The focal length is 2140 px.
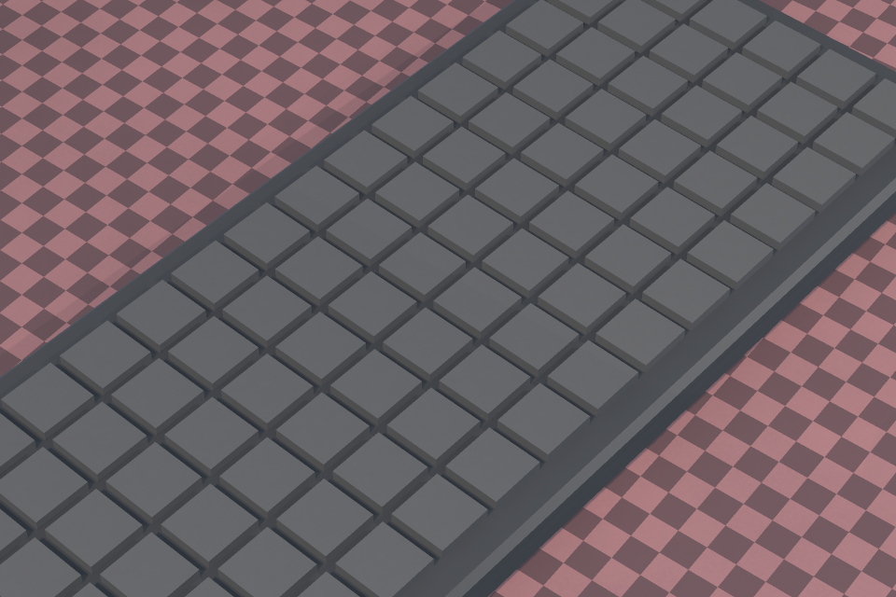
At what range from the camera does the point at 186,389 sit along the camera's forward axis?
0.526 m

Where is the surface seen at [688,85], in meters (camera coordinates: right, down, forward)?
(0.068, -0.061, 0.607)

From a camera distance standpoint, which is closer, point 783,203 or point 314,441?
point 314,441

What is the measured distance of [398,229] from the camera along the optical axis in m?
0.563

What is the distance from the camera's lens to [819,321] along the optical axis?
56.4 cm

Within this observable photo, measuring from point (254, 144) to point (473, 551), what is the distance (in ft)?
0.542

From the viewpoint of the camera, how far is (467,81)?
60.3cm

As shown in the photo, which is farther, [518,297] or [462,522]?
[518,297]

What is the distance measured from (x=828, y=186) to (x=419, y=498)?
0.498ft

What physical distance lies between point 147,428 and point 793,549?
159 mm

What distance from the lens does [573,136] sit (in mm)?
588

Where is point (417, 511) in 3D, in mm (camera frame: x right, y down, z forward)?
(-7, 50, 500)

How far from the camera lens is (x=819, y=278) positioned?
569mm

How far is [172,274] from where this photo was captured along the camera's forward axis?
552 mm

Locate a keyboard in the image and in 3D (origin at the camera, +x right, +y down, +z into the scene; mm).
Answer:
(448, 312), at (0, 3, 544)

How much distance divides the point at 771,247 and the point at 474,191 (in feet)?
0.265

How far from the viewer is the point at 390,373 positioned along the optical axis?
1.736 feet

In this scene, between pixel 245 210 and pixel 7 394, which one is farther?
pixel 245 210
